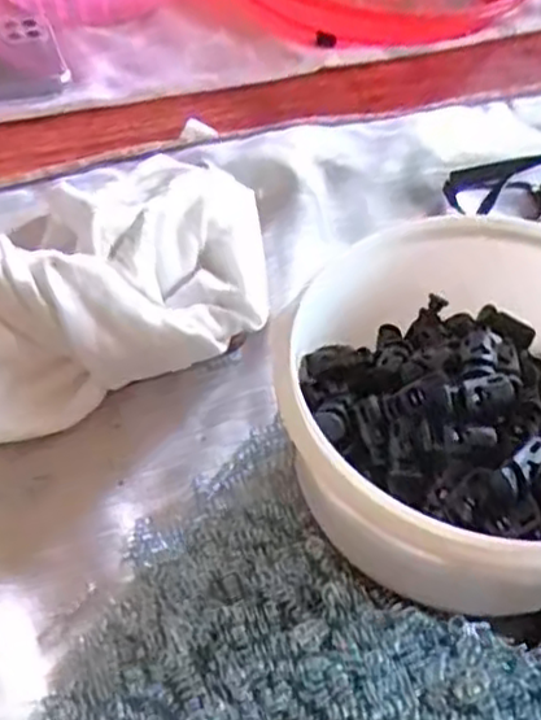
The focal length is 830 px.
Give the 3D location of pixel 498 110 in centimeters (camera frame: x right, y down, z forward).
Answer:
(15.7, -16.9, 58.7)

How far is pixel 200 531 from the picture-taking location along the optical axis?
34.8 centimetres

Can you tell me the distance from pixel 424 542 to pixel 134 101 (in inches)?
16.91

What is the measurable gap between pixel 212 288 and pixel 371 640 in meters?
0.178

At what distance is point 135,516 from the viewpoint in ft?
1.159

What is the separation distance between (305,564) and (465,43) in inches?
18.99

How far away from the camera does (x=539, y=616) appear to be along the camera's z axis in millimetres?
318

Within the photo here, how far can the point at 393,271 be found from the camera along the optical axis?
1.251ft

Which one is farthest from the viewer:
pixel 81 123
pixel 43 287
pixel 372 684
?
pixel 81 123

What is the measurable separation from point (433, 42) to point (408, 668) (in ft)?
1.691

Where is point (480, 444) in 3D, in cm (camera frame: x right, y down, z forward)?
(7.8, 3.2, 31.0)

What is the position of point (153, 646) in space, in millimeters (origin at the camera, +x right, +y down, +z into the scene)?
(-43, 107, 303)

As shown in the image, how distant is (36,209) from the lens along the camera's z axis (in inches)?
19.49

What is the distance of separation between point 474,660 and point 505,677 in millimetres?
12

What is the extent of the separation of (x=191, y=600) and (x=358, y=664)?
0.068 meters

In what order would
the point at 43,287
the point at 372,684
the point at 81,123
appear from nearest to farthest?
1. the point at 372,684
2. the point at 43,287
3. the point at 81,123

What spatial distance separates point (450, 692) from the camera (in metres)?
0.288

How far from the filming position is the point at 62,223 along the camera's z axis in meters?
0.491

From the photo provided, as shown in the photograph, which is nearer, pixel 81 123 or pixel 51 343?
pixel 51 343

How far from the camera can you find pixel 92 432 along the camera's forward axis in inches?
15.10

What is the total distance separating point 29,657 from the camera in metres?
0.309

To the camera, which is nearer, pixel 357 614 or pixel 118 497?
pixel 357 614
